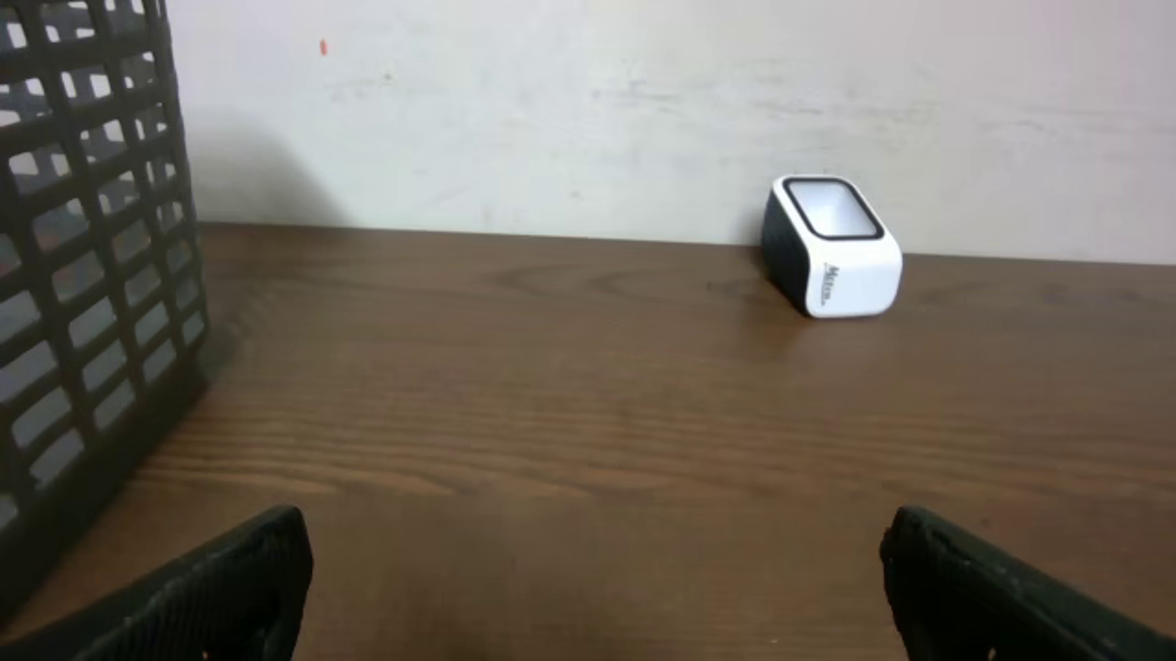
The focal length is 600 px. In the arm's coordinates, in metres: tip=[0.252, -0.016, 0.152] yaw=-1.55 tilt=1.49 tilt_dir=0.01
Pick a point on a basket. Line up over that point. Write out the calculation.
Basket: pixel (103, 311)
Going straight down, the gripper lands: below the picture
Offset right in the picture ~ -0.223 m
Offset up in the picture ~ 0.179 m
Picture right, in the arm's axes = (cos(yaw), sin(yaw)) = (cos(-1.55), sin(-1.55)) = (0.021, -1.000)
Picture up, in the arm's axes = (-sin(yaw), cos(yaw)) = (1.000, 0.021)
Move = offset right * picture right + offset up * picture up = -0.223 * (0.021, -1.000) + 0.179 * (1.000, 0.021) = (0.174, 0.227) m
Goal = tip + move = (0.252, -0.016) + (0.174, 0.227) = (0.426, 0.211) m
Length of the move = sqrt(0.174**2 + 0.227**2) = 0.286 m
Lined up already (within 0.02 m)? 0.286 >= 0.02, so no
